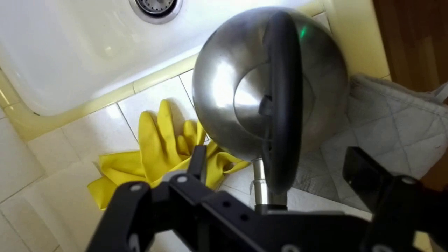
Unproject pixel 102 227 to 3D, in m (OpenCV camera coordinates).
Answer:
(-0.041, 0.034, 0.086)

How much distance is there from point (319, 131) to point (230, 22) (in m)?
0.165

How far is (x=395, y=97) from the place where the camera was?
310 millimetres

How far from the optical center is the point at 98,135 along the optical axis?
423 millimetres

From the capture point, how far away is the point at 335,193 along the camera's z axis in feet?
1.221

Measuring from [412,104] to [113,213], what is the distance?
34.5cm

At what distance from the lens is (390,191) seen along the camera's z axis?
10.1 cm

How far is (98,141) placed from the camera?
0.426 metres

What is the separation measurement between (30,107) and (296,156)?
51.0 centimetres

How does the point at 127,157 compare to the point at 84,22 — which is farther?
the point at 84,22

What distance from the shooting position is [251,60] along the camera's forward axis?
0.826 feet

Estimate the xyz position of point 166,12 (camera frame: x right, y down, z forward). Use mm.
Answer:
(-121, -231, 521)

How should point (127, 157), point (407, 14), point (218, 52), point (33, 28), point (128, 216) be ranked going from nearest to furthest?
point (128, 216), point (218, 52), point (127, 157), point (33, 28), point (407, 14)

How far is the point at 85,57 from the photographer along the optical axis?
0.549 meters

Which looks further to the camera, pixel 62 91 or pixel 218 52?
pixel 62 91

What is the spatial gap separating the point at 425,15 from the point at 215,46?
120.9 centimetres

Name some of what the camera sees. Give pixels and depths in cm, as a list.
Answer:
- short shiny spout [261,181]: 28.2 cm
- grey quilted cloth [388,140]: 32.9 cm
- teapot [241,91]: 25.0 cm
- tiled table [99,132]: 42.1 cm
- tall black handle [287,104]: 15.0 cm

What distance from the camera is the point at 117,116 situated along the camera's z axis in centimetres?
40.9
